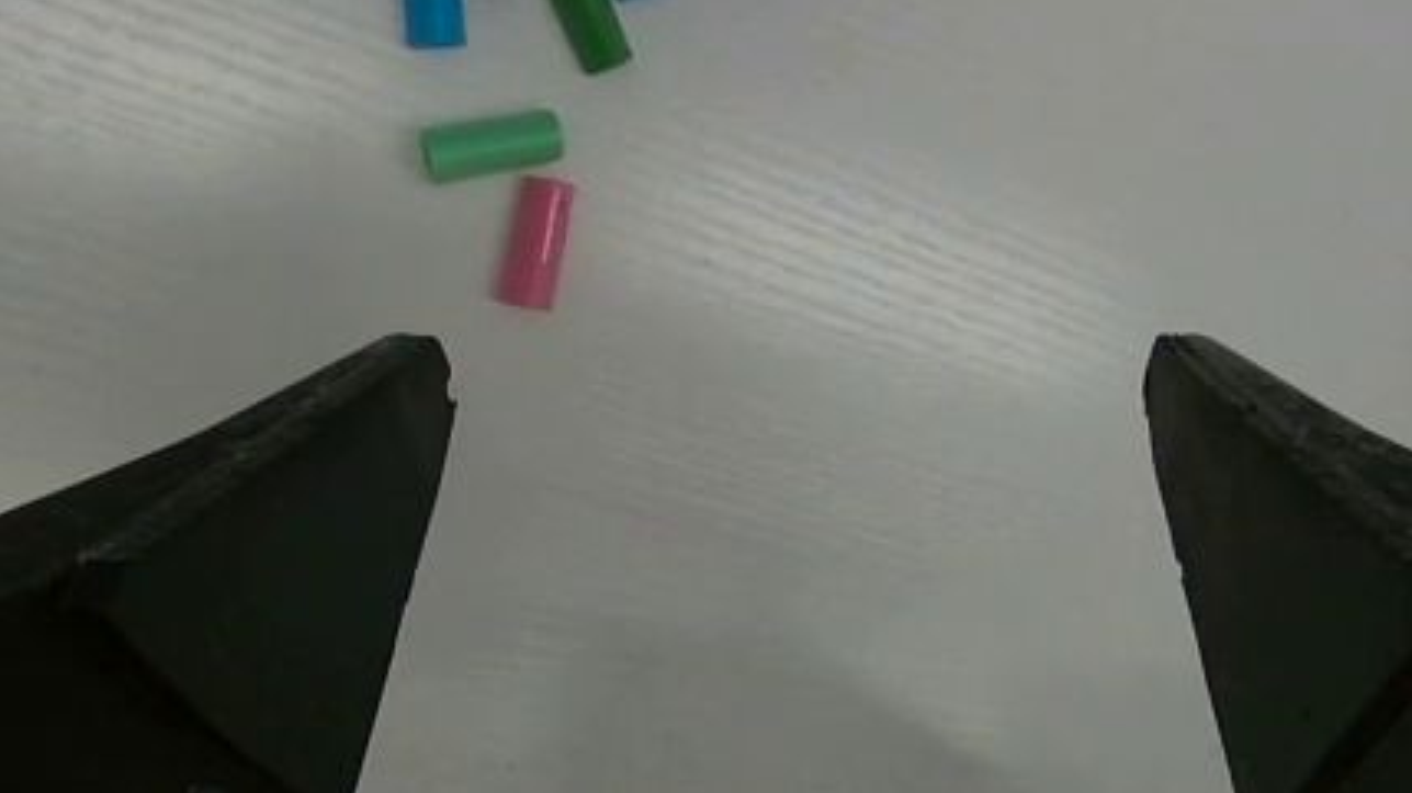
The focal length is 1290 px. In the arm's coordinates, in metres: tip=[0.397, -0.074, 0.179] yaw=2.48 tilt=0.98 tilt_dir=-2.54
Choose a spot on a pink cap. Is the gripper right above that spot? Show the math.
Pink cap: pixel (531, 258)
Where the gripper would land: (536, 304)
Error right in the image ≈ -0.002 m
Error up in the image ≈ 0.011 m
Image right, in the arm's axes = (cos(yaw), sin(yaw)) = (cos(2.48), sin(2.48)) = (-0.789, 0.614)
Image up, in the arm's axes = (-sin(yaw), cos(yaw)) = (-0.614, -0.789)
Move = error right · image right + error up · image up = -0.002 · (-0.789, 0.614) + 0.011 · (-0.614, -0.789) = (-0.005, -0.010) m
New position = tip + move = (0.397, -0.074) + (-0.005, -0.010) = (0.392, -0.084) m
Distance to move = √((-0.005)² + (-0.010)²) = 0.011 m
Lined up (within 0.02 m)? 0.011 < 0.02, so yes
